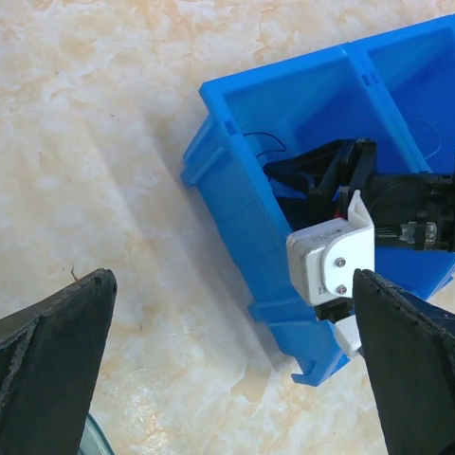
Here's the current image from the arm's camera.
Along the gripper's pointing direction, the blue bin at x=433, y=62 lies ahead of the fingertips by 34 cm.
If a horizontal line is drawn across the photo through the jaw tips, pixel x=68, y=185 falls above it.
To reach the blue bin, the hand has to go right.
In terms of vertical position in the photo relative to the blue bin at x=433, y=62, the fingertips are further down.
